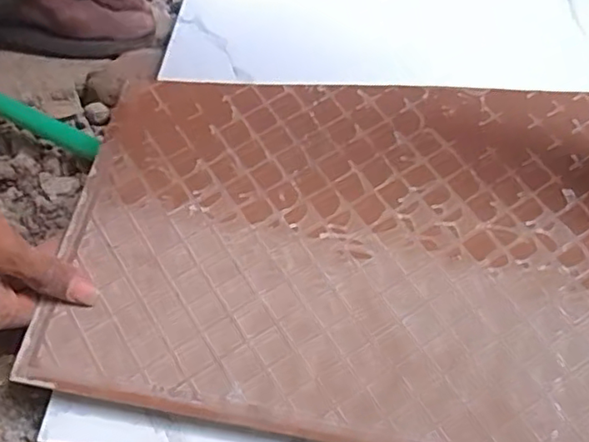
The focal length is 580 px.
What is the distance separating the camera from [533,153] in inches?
16.09

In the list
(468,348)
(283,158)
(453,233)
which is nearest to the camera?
(468,348)

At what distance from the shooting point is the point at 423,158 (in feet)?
1.363

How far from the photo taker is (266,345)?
358 millimetres

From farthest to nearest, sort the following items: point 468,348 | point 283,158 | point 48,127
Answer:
point 48,127
point 283,158
point 468,348

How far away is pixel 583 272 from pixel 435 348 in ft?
0.356

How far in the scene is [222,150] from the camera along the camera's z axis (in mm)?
433

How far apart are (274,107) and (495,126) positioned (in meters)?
0.162

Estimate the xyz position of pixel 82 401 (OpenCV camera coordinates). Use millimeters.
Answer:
(-137, 118, 368)

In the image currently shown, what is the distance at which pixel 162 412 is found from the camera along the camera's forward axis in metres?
0.360

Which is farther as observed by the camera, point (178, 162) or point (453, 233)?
point (178, 162)

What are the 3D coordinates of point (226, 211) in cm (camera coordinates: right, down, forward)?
(-4.7, -0.5, 40.8)

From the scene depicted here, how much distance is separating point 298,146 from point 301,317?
0.430 ft

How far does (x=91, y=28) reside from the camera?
1.867ft

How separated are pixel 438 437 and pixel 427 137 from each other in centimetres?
21.2

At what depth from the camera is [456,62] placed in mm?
640

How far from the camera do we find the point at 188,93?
46.0 cm

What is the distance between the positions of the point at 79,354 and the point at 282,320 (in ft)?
0.428

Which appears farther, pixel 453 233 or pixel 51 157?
pixel 51 157

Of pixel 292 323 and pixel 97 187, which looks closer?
pixel 292 323

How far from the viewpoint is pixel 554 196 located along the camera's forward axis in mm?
391

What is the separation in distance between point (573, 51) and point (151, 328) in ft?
1.452

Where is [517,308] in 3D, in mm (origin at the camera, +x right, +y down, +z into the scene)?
(141, 56, 354)
